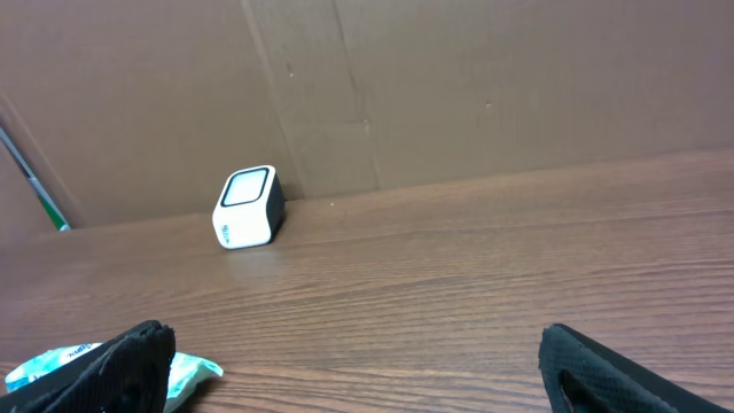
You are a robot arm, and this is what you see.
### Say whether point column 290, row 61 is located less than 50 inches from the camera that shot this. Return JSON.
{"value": true}

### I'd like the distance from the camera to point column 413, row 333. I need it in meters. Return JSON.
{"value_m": 0.340}

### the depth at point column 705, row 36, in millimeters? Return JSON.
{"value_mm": 458}

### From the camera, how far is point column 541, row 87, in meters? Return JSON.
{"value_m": 0.526}

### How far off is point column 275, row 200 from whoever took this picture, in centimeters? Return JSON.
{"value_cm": 60.7}

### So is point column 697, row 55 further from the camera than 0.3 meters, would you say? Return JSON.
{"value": true}

